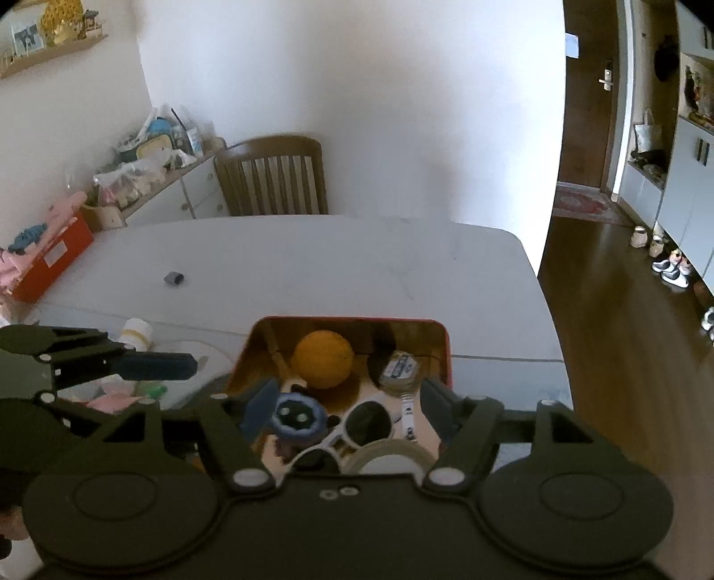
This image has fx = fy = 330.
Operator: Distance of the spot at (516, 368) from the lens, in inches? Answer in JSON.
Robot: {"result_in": 12.2}
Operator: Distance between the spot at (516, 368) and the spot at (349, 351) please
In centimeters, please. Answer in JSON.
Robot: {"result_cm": 17.5}
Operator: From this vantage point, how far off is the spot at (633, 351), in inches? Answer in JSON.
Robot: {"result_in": 42.2}
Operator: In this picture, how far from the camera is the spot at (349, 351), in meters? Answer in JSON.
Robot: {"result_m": 0.294}
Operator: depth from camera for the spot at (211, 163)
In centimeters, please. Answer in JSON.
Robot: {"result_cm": 111.8}
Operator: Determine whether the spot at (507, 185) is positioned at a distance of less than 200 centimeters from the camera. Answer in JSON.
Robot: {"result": true}
